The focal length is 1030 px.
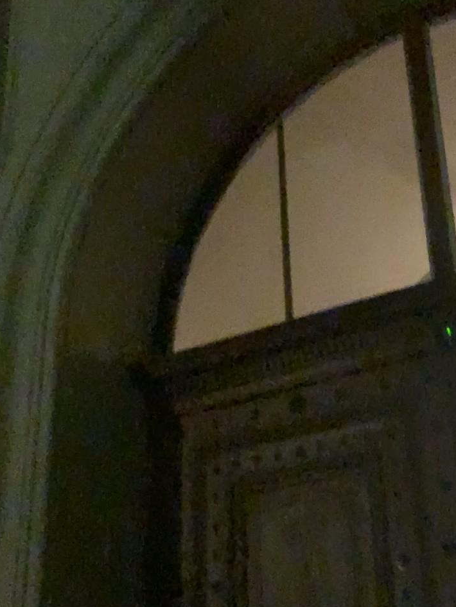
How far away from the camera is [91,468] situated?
12.1 feet

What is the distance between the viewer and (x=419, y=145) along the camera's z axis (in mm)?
3758

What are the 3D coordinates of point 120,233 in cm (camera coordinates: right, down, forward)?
(-42, -27, 400)

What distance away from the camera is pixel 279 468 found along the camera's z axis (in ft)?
12.0

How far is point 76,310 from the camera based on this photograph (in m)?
3.80

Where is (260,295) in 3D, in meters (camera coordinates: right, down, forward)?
(0.15, -0.04, 4.85)

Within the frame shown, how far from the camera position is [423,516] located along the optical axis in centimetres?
326

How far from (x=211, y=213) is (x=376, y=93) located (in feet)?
3.01

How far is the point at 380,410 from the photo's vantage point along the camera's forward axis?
3.48 metres

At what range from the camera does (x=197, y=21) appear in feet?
12.7

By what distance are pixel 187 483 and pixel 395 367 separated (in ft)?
2.96

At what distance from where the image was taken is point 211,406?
3855 millimetres

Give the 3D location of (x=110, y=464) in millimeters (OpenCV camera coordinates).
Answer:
(-426, 585, 3794)

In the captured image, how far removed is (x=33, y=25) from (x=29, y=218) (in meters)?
0.92

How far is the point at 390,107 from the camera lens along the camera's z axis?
4666 mm
